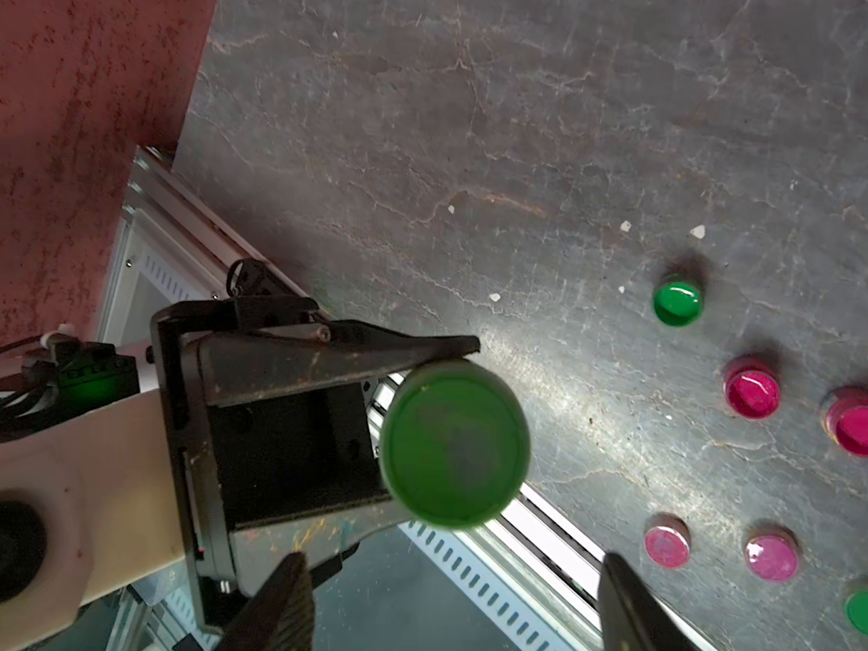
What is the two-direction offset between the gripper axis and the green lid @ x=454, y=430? left: 0.1 centimetres / up: 2.1 centimetres
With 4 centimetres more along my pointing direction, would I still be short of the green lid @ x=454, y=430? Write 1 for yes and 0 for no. 0
